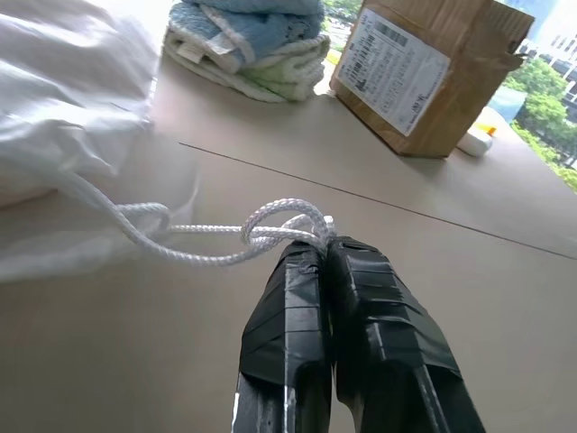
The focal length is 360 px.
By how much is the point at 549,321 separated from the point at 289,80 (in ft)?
0.858

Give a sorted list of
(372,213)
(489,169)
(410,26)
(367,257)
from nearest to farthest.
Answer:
(367,257) < (372,213) < (410,26) < (489,169)

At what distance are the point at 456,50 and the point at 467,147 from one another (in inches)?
5.89

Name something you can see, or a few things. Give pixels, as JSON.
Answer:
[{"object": "bag", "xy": [63, 90]}, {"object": "knotted white cord", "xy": [271, 230]}]

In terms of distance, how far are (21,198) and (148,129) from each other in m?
0.100

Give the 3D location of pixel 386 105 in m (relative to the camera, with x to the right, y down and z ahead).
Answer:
(0.096, -0.105, 0.332)

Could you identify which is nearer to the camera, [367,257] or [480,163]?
[367,257]

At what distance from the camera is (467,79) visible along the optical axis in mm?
298

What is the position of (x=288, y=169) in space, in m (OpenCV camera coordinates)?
(0.003, -0.034, 0.249)

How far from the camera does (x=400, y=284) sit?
0.232 feet

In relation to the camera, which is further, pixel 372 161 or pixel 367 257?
pixel 372 161

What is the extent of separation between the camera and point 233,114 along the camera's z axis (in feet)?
0.927

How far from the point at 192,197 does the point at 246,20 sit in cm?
17.9

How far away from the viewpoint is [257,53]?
0.942ft

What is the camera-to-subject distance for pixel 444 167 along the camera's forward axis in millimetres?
351

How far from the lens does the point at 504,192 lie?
14.05 inches

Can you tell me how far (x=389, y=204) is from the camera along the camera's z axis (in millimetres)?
263

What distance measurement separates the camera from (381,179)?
0.289 meters
